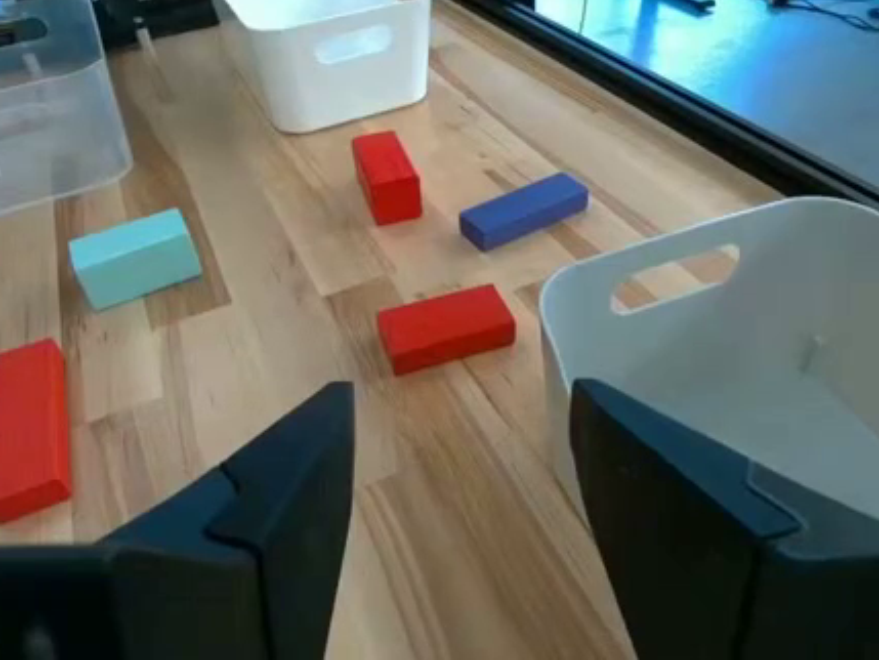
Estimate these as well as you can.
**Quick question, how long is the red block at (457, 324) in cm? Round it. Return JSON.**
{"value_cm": 6}

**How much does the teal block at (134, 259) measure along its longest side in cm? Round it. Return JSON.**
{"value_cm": 6}

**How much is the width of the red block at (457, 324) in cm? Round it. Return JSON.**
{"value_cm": 3}

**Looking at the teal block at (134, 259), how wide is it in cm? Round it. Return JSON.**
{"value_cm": 4}

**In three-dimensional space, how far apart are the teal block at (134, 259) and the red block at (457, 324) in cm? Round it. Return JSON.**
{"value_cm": 18}

